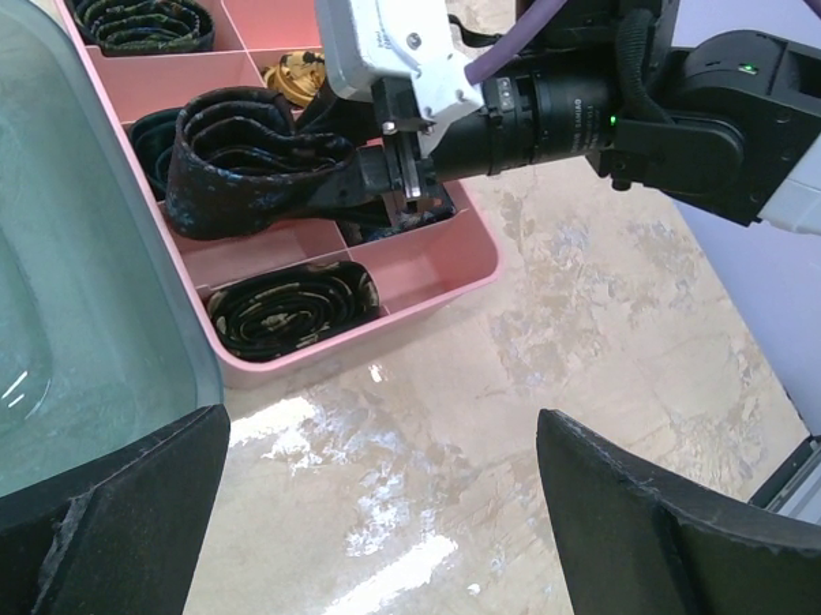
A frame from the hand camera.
From which side should air be blown at the fabric at (x=272, y=314) to move it away from the photo's middle, left or right?
A. left
B. right
B
Of right or left, which half of the picture contains the fabric at (x=272, y=314)?
A. left
B. right
A
